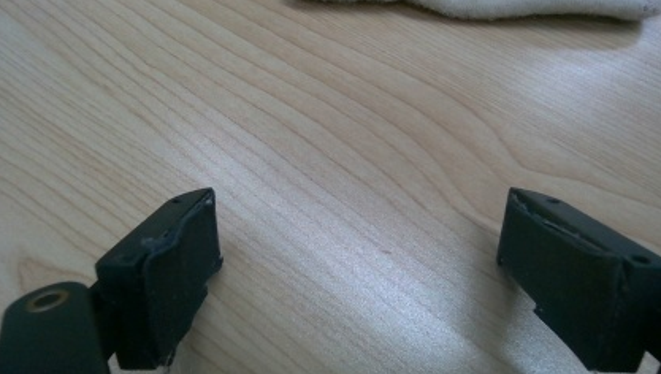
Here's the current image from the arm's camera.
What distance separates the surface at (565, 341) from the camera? 7 cm
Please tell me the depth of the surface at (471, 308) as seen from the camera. 10 cm
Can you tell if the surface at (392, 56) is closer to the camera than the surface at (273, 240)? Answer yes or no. No
